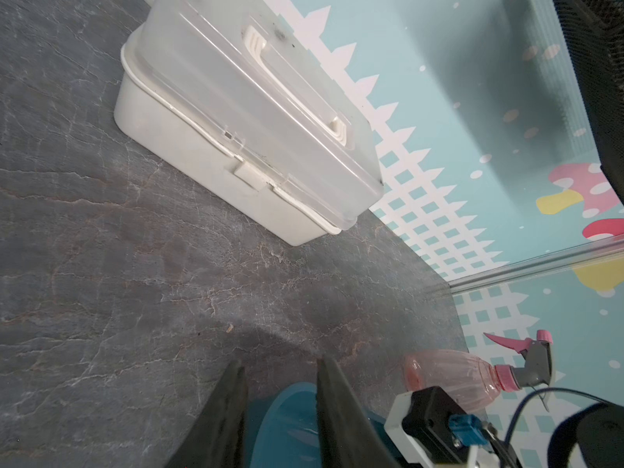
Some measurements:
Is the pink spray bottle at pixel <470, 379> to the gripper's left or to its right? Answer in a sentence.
To line up with the pink spray bottle at pixel <470, 379>, the gripper must shift right.
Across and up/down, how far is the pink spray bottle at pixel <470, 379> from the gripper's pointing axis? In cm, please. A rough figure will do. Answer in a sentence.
To center the pink spray bottle at pixel <470, 379> on the tool axis, the gripper moves 27cm right and 26cm down.
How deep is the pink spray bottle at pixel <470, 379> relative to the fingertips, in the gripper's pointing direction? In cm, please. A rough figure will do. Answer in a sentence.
In the gripper's forward direction, the gap from the tips to the pink spray bottle at pixel <470, 379> measures 17cm.
